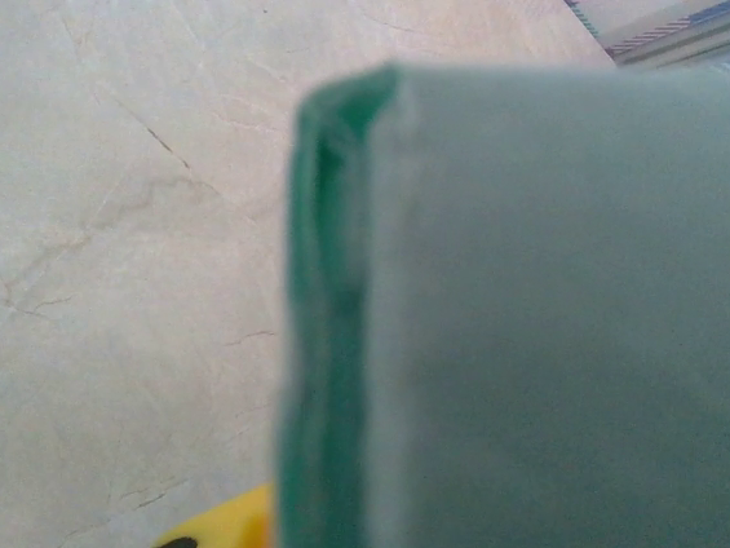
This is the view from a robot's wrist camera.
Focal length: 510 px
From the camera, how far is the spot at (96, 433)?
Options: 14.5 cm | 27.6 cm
14.5 cm
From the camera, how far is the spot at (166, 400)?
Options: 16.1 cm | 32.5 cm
16.1 cm
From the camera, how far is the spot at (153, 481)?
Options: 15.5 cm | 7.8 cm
15.5 cm
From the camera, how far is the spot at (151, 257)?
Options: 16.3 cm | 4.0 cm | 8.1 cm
16.3 cm
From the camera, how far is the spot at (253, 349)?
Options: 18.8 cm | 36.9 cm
18.8 cm
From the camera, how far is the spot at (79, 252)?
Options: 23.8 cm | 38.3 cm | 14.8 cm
14.8 cm
